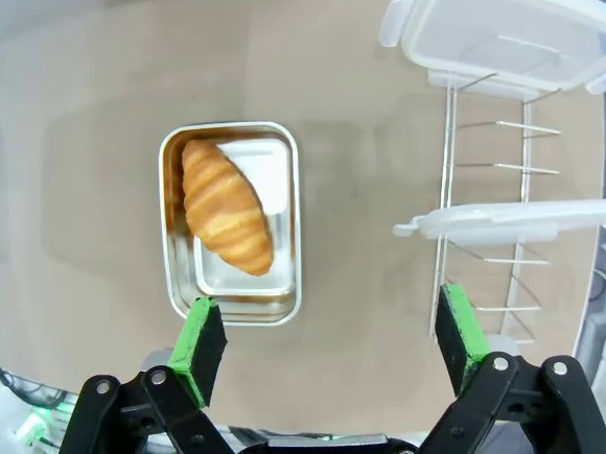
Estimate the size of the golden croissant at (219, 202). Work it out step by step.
Real size: about 13.2 cm
Opposite edges: (198, 141), (244, 271)
Size in pixels = sqrt((244 - 198)^2 + (271 - 141)^2) = 138 px
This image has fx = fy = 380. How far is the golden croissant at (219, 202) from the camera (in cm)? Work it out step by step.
Distance from the camera = focal length * real size / size in pixels = 380 * 13.2 / 138 = 36.3 cm
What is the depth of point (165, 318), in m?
0.40
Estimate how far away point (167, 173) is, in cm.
33.0
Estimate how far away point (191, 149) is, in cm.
34.7
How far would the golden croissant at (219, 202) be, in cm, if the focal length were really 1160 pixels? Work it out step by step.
Distance from the camera = focal length * real size / size in pixels = 1160 * 13.2 / 138 = 111.0 cm
